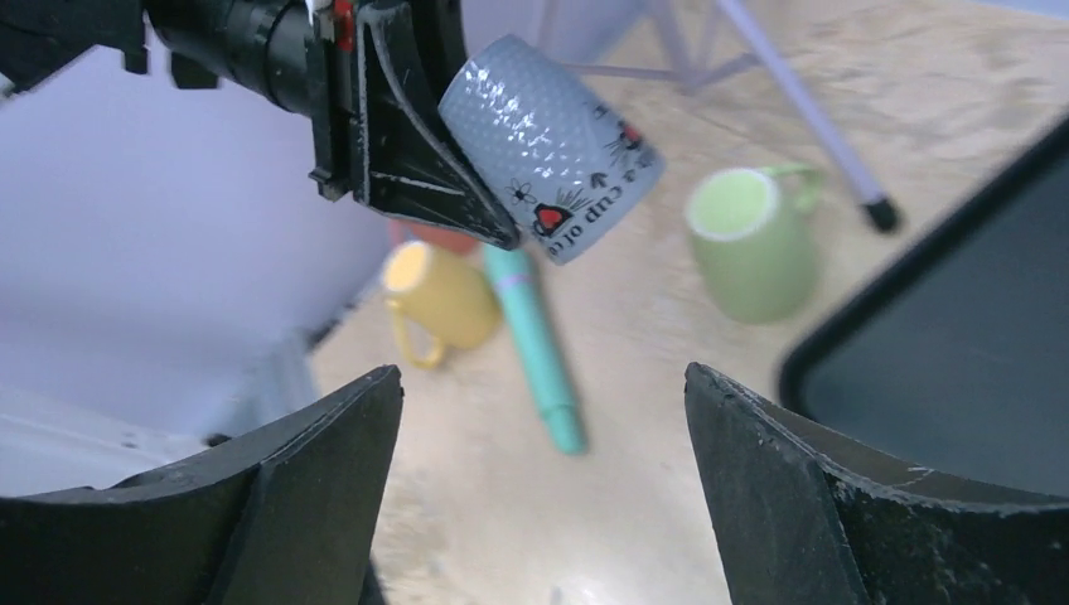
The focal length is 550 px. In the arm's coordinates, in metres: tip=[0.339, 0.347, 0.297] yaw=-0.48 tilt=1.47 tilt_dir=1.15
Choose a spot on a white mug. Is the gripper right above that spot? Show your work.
White mug: pixel (569, 167)
Spot straight below the gripper: (764, 578)
Offset right in the image ~ 0.006 m, ignoring height (the point only appears left of the landing spot because of the viewpoint)
Offset up in the image ~ 0.111 m
Image right, in the arm's axes = (cos(yaw), sin(yaw)) = (cos(-0.48), sin(-0.48)) = (0.887, -0.462)
Image up, in the arm's axes = (-sin(yaw), cos(yaw)) = (0.462, 0.887)
Move = offset right * image right + offset up * image up = 0.006 * (0.887, -0.462) + 0.111 * (0.462, 0.887) = (0.057, 0.096) m
New position = tip + move = (0.339, 0.347) + (0.057, 0.096) = (0.396, 0.443) m
Distance to move = sqrt(0.057**2 + 0.096**2) = 0.112 m
Lined up (within 0.02 m)? 0.112 >= 0.02, so no
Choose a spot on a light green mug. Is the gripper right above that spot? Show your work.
Light green mug: pixel (751, 240)
Spot straight below the gripper: (764, 578)
Offset right in the image ~ 0.057 m, ignoring height (the point only appears left of the landing spot because of the viewpoint)
Offset up in the image ~ 0.173 m
Image right, in the arm's axes = (cos(yaw), sin(yaw)) = (cos(-0.48), sin(-0.48)) = (0.887, -0.462)
Image up, in the arm's axes = (-sin(yaw), cos(yaw)) = (0.462, 0.887)
Move = offset right * image right + offset up * image up = 0.057 * (0.887, -0.462) + 0.173 * (0.462, 0.887) = (0.130, 0.127) m
New position = tip + move = (0.339, 0.347) + (0.130, 0.127) = (0.469, 0.474) m
Distance to move = sqrt(0.130**2 + 0.127**2) = 0.182 m
Lined up (within 0.02 m)? 0.182 >= 0.02, so no
